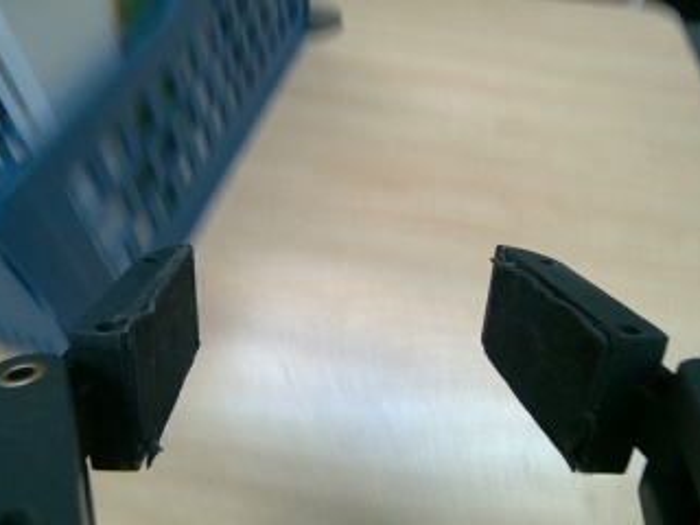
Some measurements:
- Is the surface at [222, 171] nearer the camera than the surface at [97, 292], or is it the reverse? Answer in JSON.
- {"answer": "surface at [97, 292]"}
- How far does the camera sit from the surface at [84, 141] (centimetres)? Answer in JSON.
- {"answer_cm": 12.1}
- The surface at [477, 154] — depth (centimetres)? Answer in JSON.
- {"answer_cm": 24.9}
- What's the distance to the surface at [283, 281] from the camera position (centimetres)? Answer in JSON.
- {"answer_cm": 19.4}
